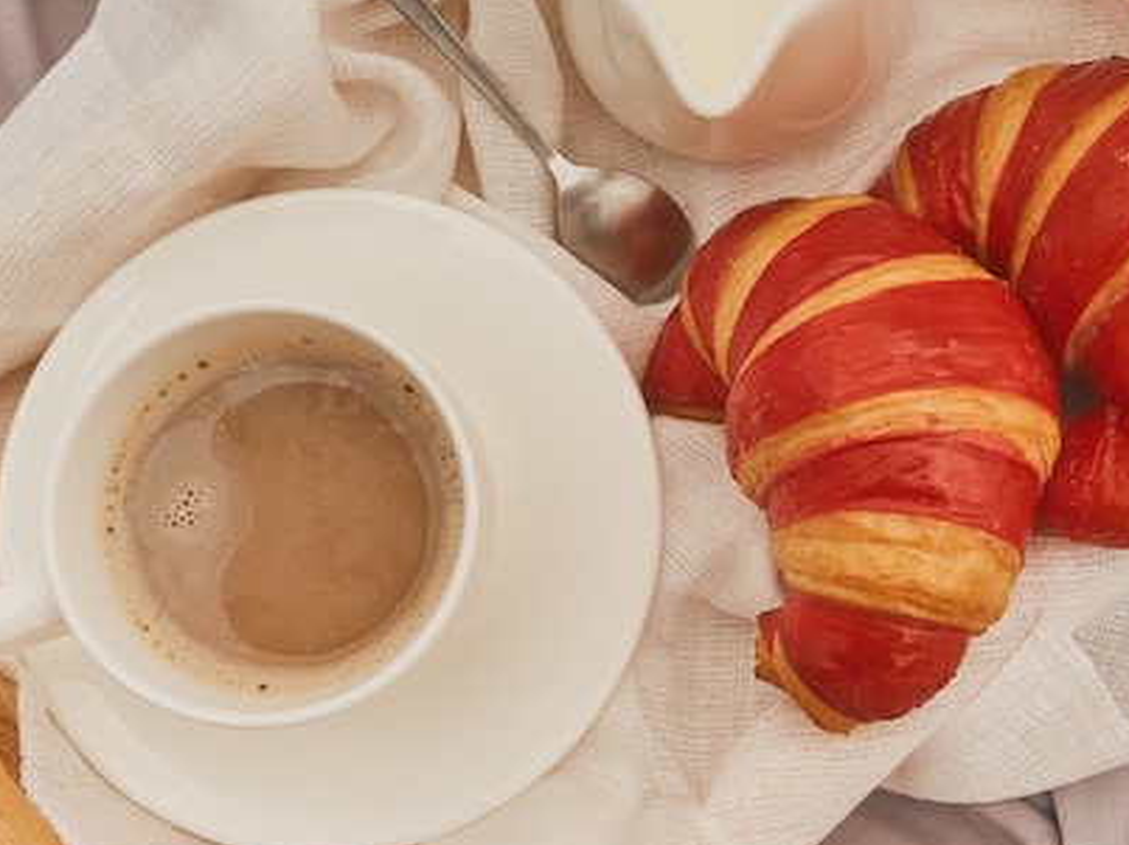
(1) Report the depth value at the white saucer seen at <532, 557>. Tell me briefly.
Solution: Somewhere near 25 inches.
(2) open gripper how much for the red glazed croissant seen at <863, 439>? Tell me briefly.
Solution: Looks like 3 inches.
(3) Pick the nearer of the metal spoon seen at <585, 195> and the red glazed croissant seen at <863, 439>. Tell me briefly.
Solution: The red glazed croissant, I think.
